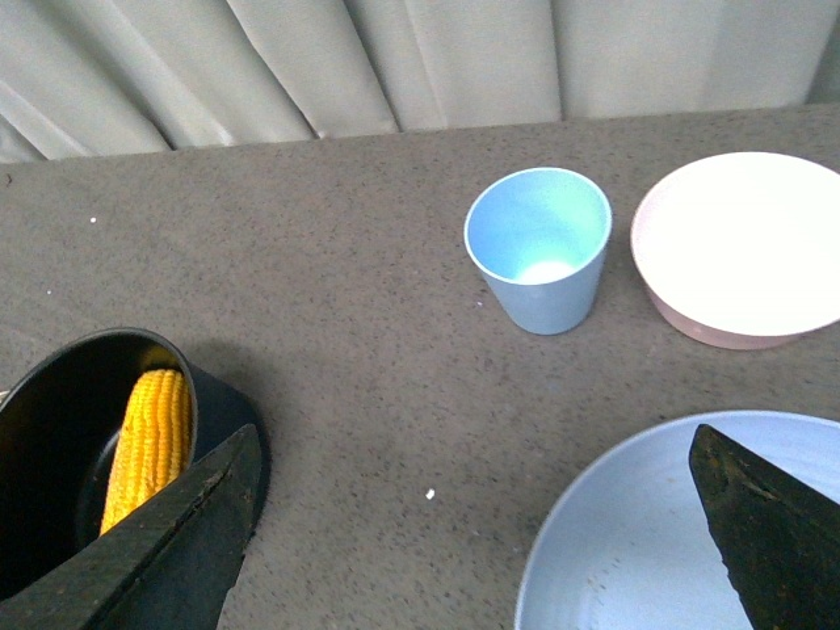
gap between jaw tips and the pot near (54, 395)?
a: 19.1 cm
b: 36.4 cm
b
